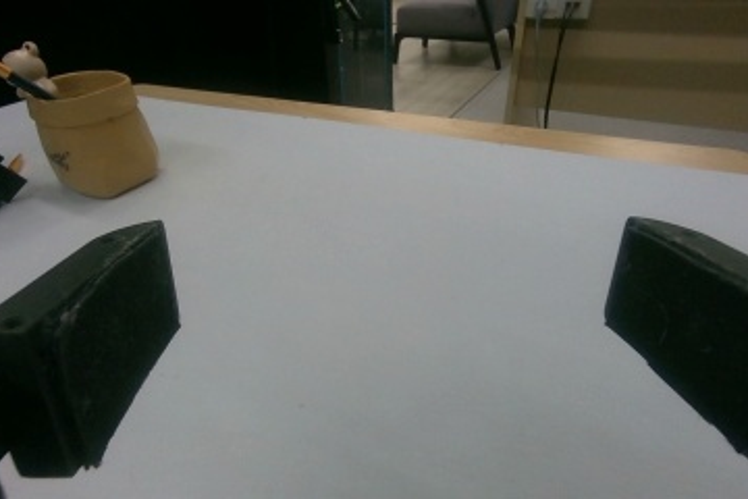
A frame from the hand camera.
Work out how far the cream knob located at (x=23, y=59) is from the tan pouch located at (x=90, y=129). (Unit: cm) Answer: Close to 6.4cm.
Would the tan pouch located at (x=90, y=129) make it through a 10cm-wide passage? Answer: Yes
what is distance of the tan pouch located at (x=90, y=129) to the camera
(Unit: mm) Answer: 316mm, roughly.
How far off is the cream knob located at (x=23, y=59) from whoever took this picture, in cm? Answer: It's roughly 31.0cm from the lens.
